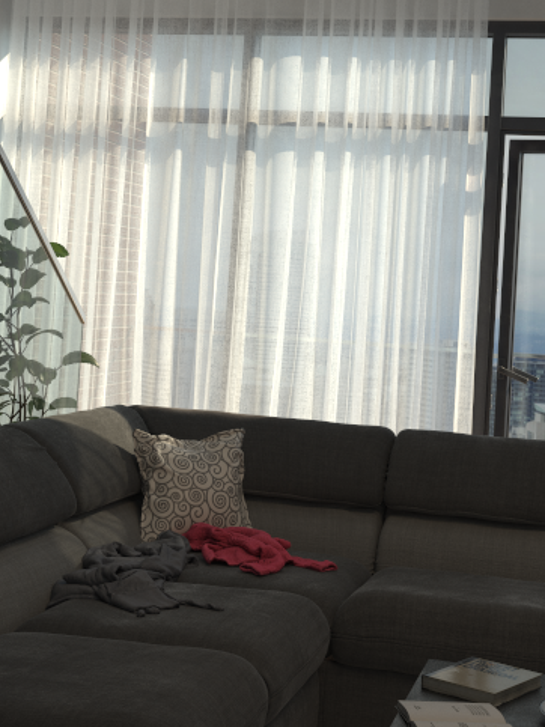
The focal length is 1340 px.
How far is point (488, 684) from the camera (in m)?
2.93
